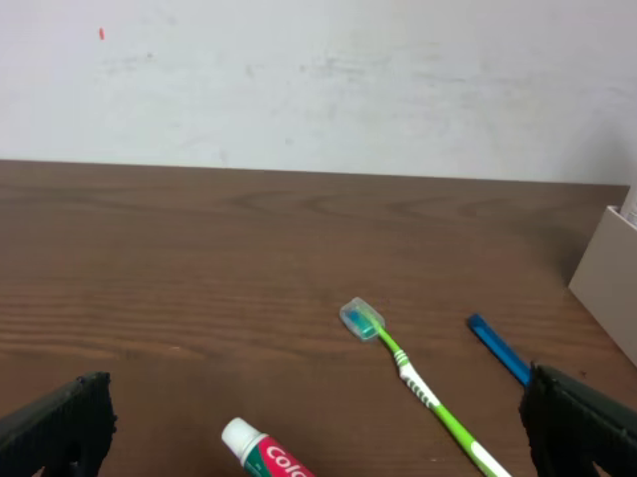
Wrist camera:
the surface at (x=312, y=361)-to-surface at (x=358, y=171) depth gap (centimetres): 30
the surface at (x=173, y=293)-to-surface at (x=8, y=60) depth gap (centimetres): 14
the surface at (x=312, y=347)-to-surface at (x=405, y=62) depth gap (centimetres): 21
